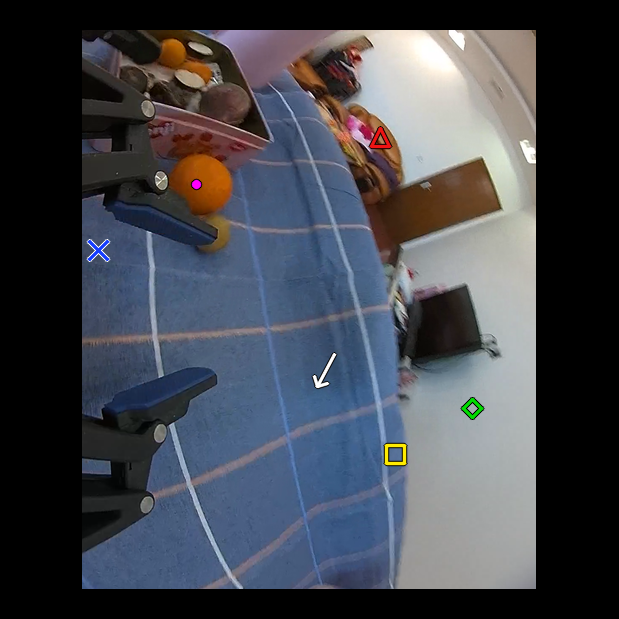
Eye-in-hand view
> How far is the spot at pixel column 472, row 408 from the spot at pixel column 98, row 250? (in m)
approximately 1.403 metres
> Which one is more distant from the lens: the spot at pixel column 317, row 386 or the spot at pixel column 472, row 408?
the spot at pixel column 472, row 408
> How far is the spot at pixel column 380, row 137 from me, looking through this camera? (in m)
approximately 2.936 metres
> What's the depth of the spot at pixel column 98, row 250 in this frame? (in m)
approximately 0.105 metres
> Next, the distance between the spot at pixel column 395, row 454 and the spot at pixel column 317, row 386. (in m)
approximately 0.115 metres
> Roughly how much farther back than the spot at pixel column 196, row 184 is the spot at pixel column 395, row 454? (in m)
approximately 0.087 metres
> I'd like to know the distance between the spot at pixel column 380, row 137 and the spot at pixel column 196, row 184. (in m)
approximately 3.791 metres
